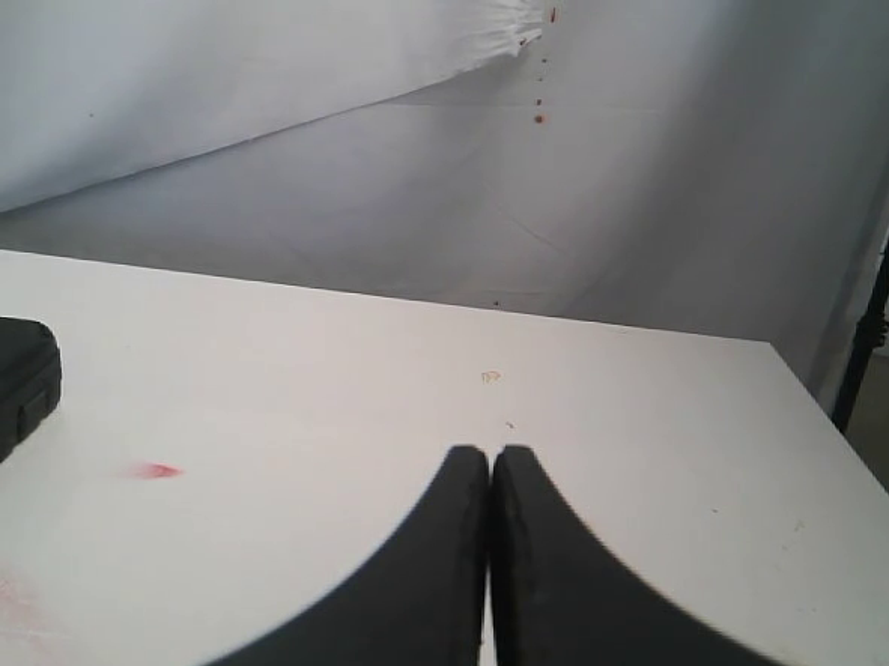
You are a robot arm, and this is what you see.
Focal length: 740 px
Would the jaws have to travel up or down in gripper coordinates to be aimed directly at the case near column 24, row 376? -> Down
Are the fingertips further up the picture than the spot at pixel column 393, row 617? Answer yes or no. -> Yes
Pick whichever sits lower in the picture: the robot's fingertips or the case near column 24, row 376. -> The robot's fingertips
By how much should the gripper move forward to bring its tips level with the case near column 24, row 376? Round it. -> 12 inches
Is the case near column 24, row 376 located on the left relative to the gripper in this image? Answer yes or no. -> Yes
